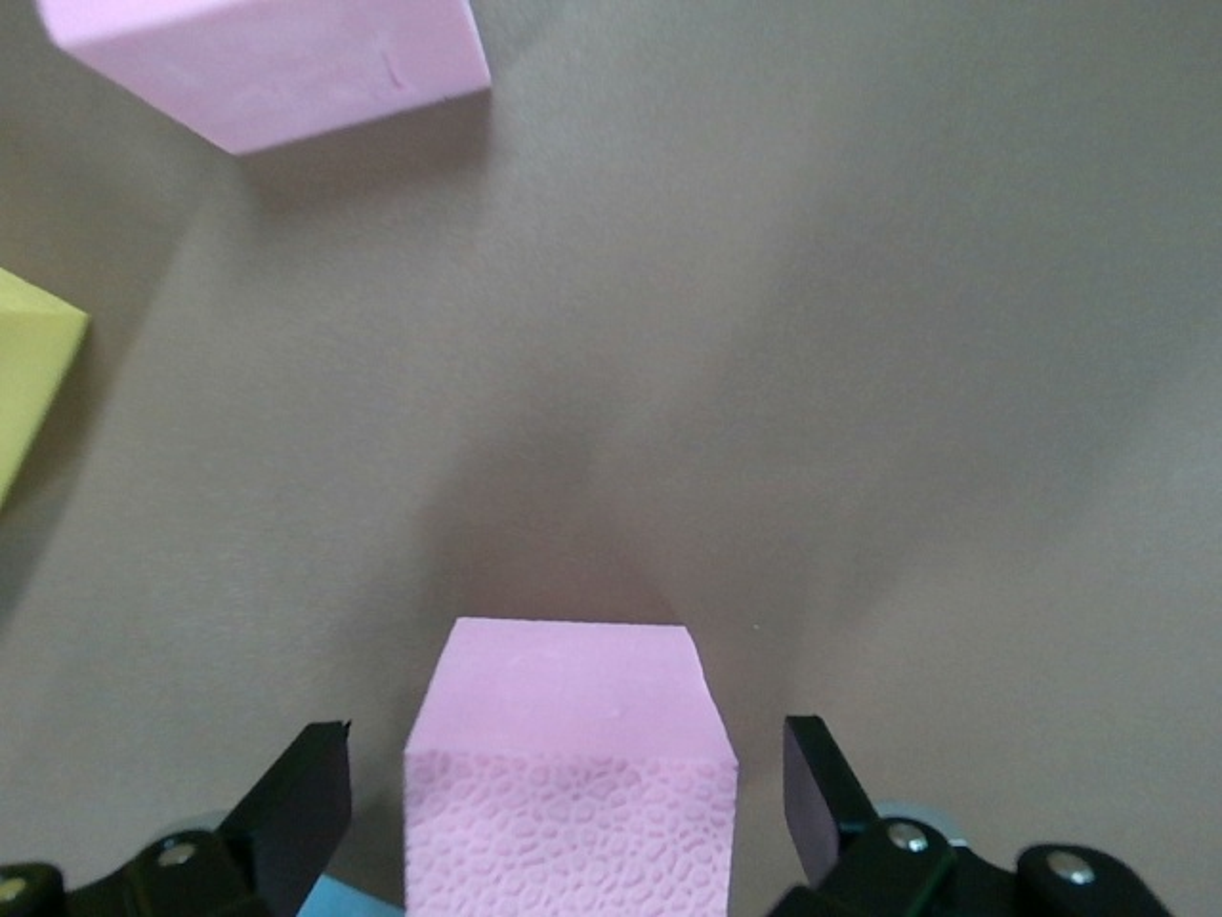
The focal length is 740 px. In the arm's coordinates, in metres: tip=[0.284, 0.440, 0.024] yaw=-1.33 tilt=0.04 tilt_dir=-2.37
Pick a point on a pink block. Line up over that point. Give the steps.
Pink block: at (569, 765)
Where the gripper would land: (567, 730)
Offset right in the picture ≈ 0.002 m
Offset up in the picture ≈ 0.013 m (as if seen from straight overhead; perspective puts the point's pixel below the landing spot)
Picture right, in the arm's axes = (cos(yaw), sin(yaw)) = (cos(-1.33), sin(-1.33)) = (0.238, -0.971)
Picture up, in the arm's axes = (-sin(yaw), cos(yaw)) = (0.971, 0.238)
Move = offset right × picture right + offset up × picture up = 0.002 × (0.238, -0.971) + 0.013 × (0.971, 0.238) = (0.013, 0.001) m
Goal = tip + move = (0.284, 0.440) + (0.013, 0.001) = (0.297, 0.441) m
Distance to move = √(0.013² + 0.001²) = 0.013 m
Already lined up (within 0.02 m)? 0.013 < 0.02, so yes
